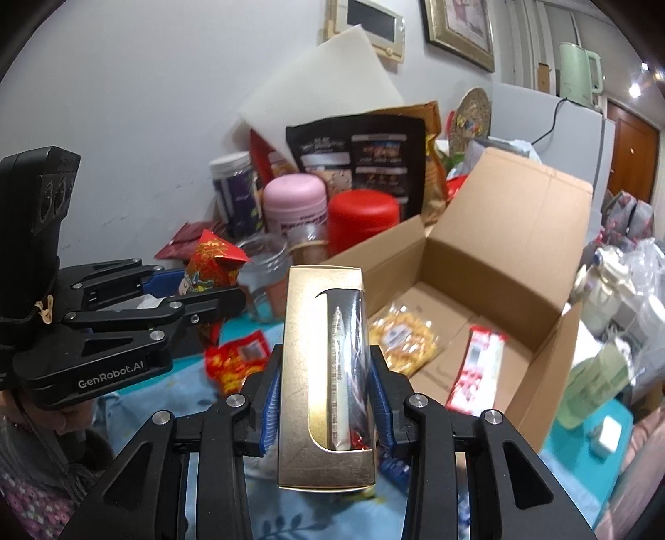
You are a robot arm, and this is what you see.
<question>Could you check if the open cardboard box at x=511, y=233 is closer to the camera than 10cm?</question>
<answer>No</answer>
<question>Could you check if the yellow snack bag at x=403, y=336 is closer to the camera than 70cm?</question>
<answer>Yes</answer>
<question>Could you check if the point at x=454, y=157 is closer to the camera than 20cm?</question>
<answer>No</answer>
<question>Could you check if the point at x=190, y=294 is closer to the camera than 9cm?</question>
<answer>No</answer>
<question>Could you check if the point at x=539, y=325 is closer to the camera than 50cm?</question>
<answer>Yes</answer>
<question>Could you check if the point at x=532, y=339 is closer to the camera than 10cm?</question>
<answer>No</answer>
